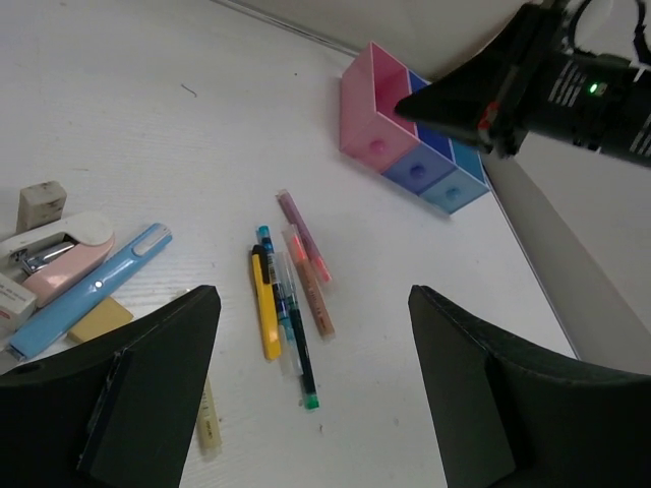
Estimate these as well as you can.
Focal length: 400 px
**Question:** Report the depth value at the spot at <427, 187>. Report lengths in centimeters.
**Answer:** 57.8 cm

**Question:** Give the depth of the spot at <497, 223> relative to the camera. Report lengths in centimeters.
**Answer:** 72.9 cm

**Question:** The spot at <117, 407> vs the spot at <70, 329>, which is nearer the lens?
**Answer:** The spot at <117, 407>

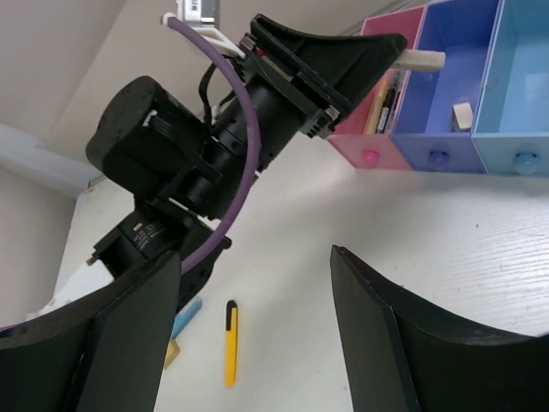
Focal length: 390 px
**Question:** Report the depth value at the spot at <193, 367>. Report lengths in centimeters.
**Answer:** 51.0 cm

**Question:** Give the depth of the spot at <114, 350> relative to the camera. Report lengths in centimeters.
**Answer:** 8.6 cm

**Question:** The spot at <532, 197> vs the spot at <302, 141>, which is nearer the lens?
**Answer:** The spot at <532, 197>

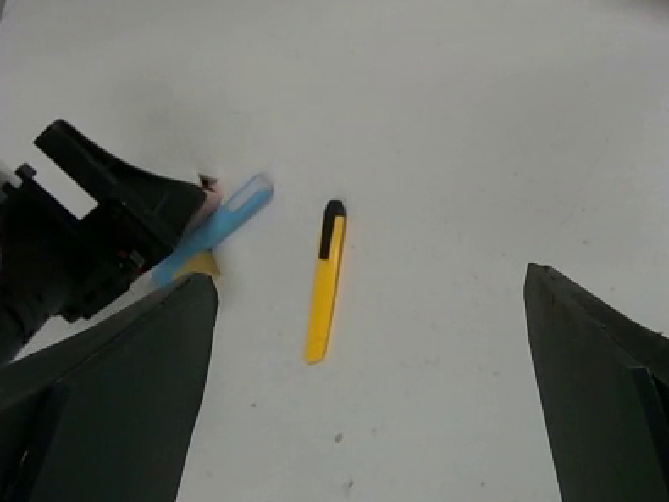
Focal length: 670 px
**Question:** Report the depth value at the spot at <412, 95>. Report lengths in centimeters.
**Answer:** 42.2 cm

**Question:** Give the depth of the spot at <580, 270> relative to the camera. Report lengths in centimeters.
**Answer:** 34.0 cm

**Question:** The spot at <22, 82> vs the spot at <190, 245>, which is nearer the lens?
**Answer:** The spot at <190, 245>

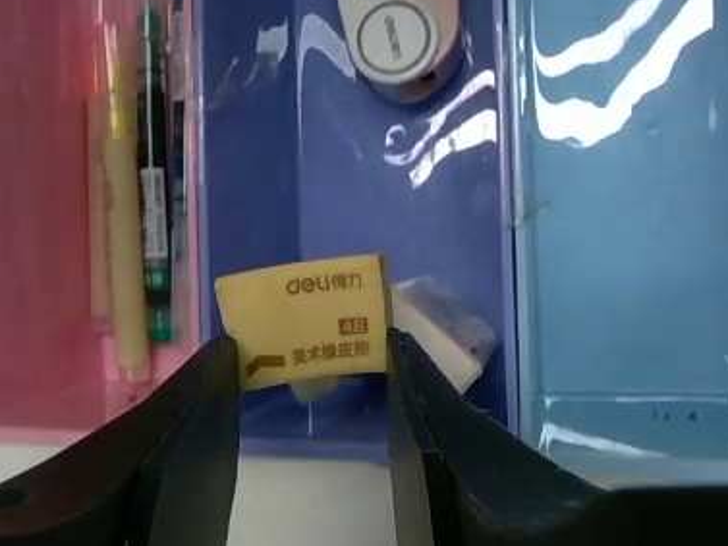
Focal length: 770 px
**Question:** Report the depth value at the spot at <184, 427>. Report lengths in centimeters.
**Answer:** 9.6 cm

**Question:** Give the depth of the spot at <49, 39> relative to the camera. Report lengths in centimeters.
**Answer:** 23.7 cm

